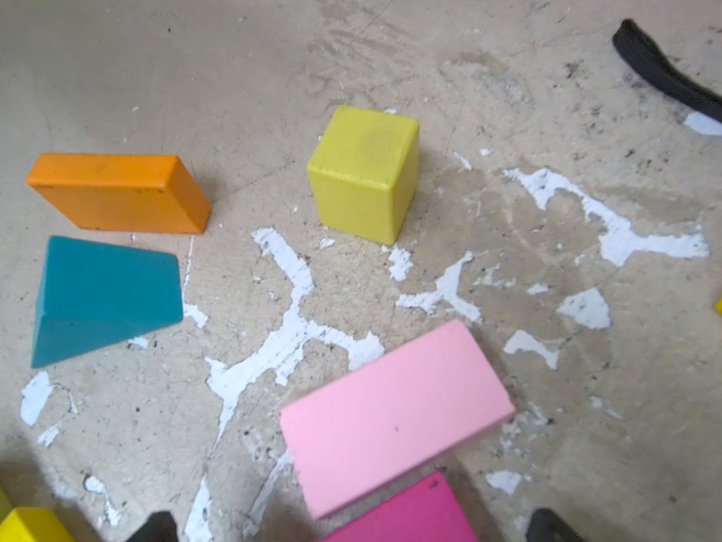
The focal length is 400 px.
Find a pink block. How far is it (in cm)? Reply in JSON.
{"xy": [391, 414], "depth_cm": 10.9}
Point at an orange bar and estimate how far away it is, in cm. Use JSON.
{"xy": [120, 191], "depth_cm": 14.2}
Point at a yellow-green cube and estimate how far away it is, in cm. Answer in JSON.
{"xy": [363, 171], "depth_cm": 12.7}
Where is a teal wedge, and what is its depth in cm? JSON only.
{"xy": [102, 292], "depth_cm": 13.4}
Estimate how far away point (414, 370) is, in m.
0.114
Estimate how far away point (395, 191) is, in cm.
12.7
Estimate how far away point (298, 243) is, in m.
0.155
